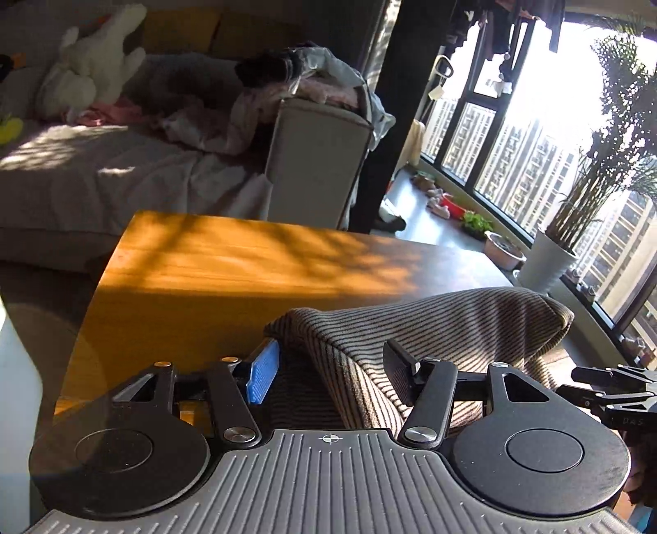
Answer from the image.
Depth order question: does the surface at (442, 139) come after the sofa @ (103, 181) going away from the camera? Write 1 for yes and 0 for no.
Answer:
1
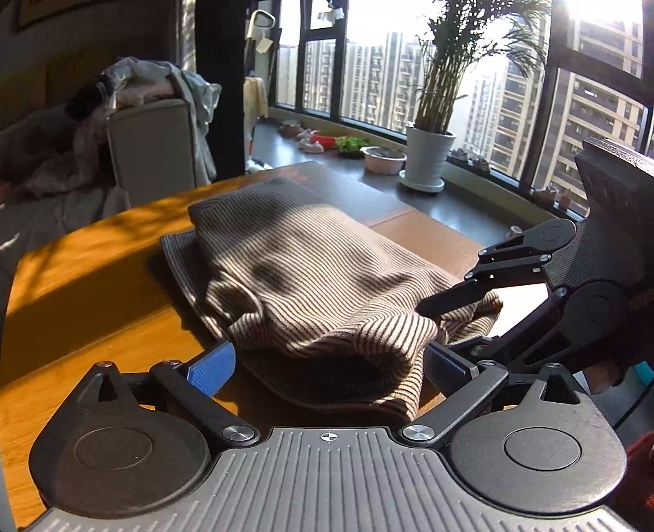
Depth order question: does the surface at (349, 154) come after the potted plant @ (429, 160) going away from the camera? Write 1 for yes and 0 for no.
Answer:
1
